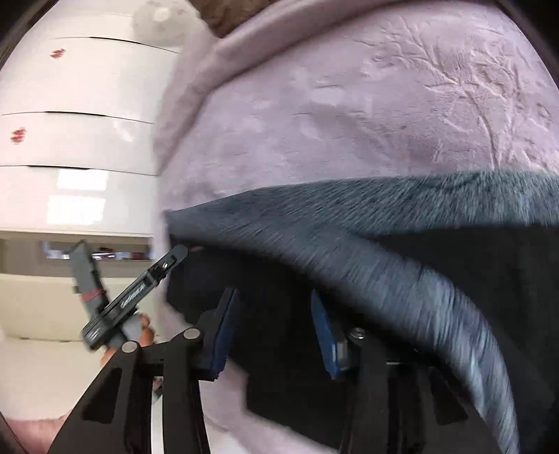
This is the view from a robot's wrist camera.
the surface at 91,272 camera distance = 5 in.
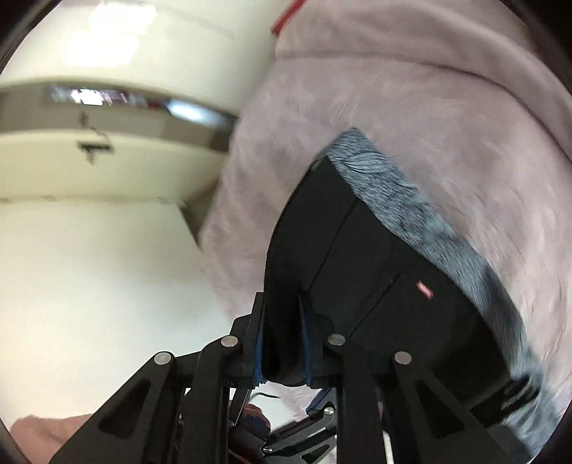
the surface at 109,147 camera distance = 33 in.
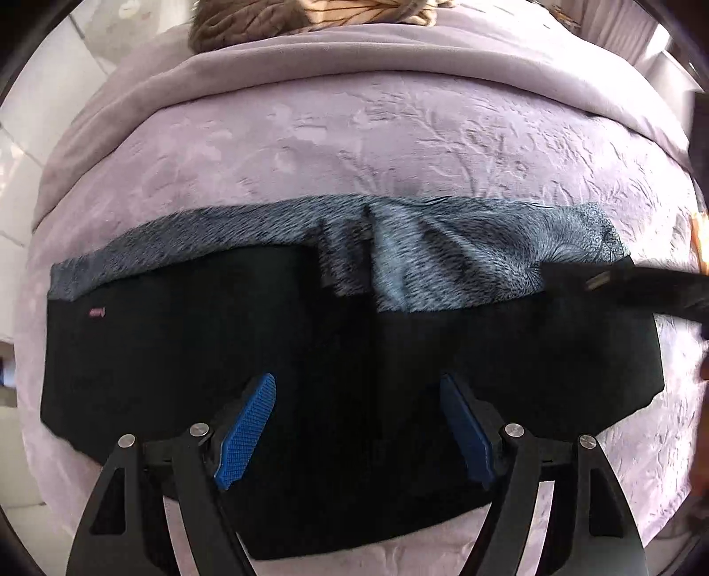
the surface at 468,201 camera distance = 6 in.
